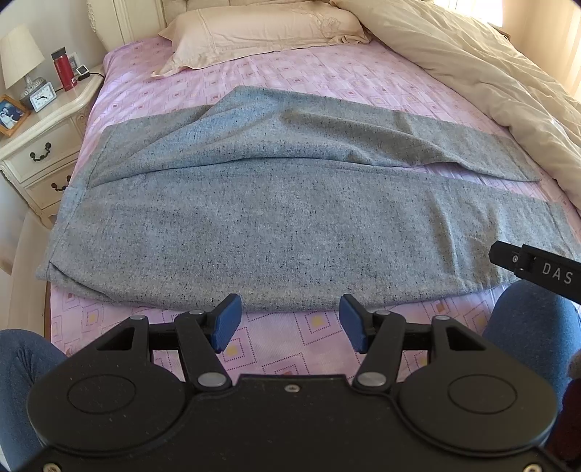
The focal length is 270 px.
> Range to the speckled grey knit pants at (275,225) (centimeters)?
29.6
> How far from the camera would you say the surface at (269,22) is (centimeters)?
59.3
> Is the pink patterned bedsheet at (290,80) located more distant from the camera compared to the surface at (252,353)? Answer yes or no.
yes
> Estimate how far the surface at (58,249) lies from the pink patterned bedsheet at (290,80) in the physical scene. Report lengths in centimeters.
51.8
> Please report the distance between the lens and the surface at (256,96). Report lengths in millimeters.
401
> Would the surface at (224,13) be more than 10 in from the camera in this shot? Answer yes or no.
yes
